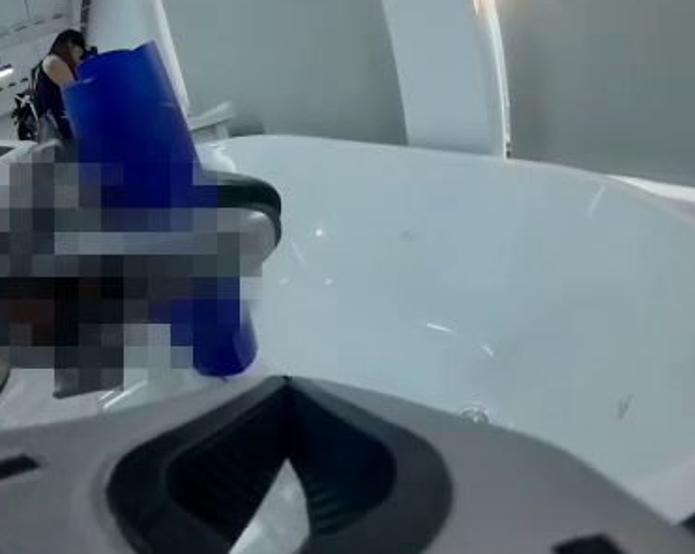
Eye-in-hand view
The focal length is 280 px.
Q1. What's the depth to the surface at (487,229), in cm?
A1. 53.9cm.

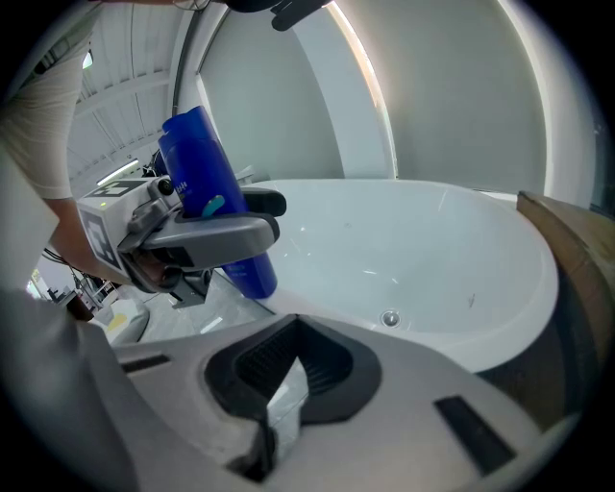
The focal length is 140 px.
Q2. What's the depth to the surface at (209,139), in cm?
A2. 9.7cm.

